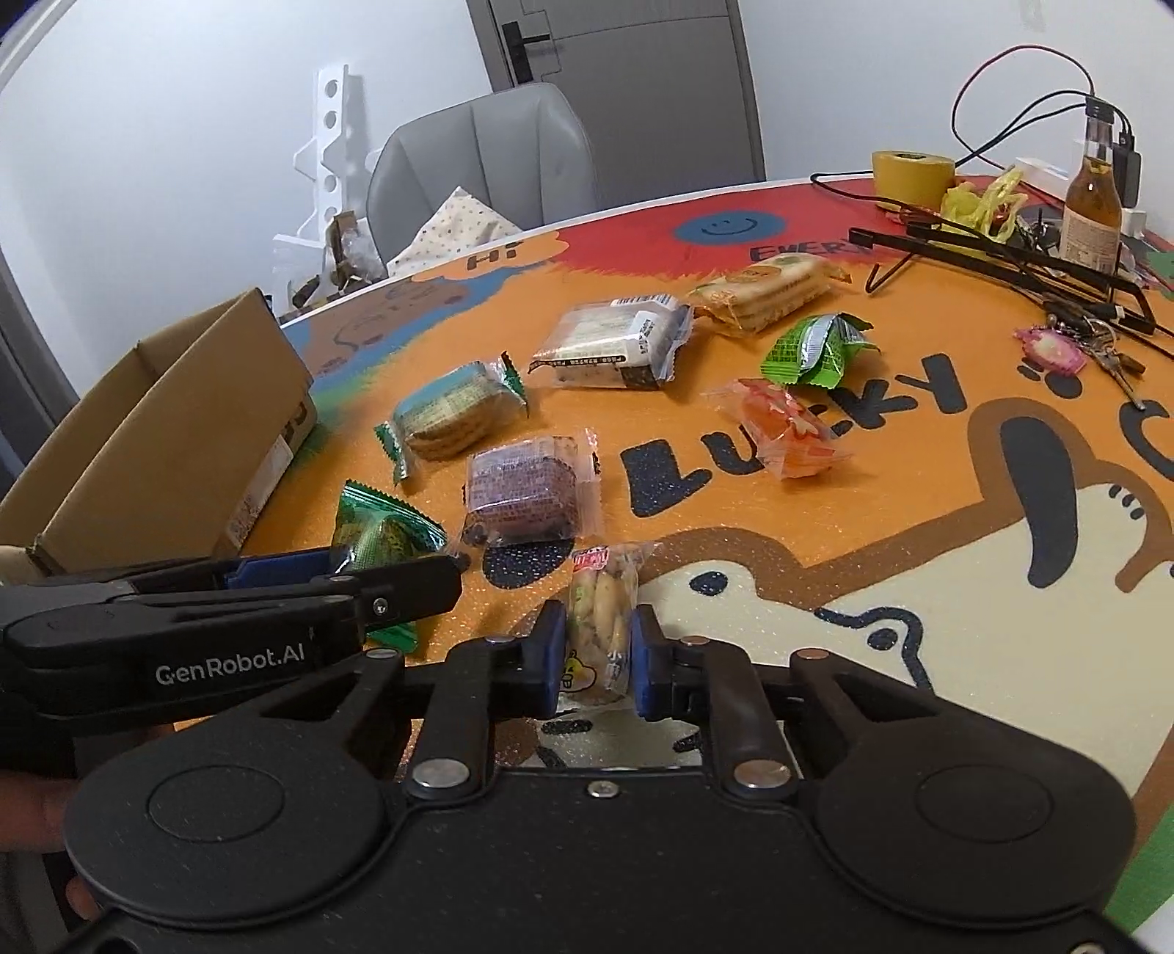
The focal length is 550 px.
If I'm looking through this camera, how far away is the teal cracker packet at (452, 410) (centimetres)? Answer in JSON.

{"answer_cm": 25.9}

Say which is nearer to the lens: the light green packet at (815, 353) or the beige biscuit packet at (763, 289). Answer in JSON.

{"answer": "light green packet"}

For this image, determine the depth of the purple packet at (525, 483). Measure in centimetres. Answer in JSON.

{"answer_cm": 20.3}

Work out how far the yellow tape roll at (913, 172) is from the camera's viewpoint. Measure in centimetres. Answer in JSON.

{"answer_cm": 36.3}

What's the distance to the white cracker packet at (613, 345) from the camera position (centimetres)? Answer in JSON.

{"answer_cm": 26.1}

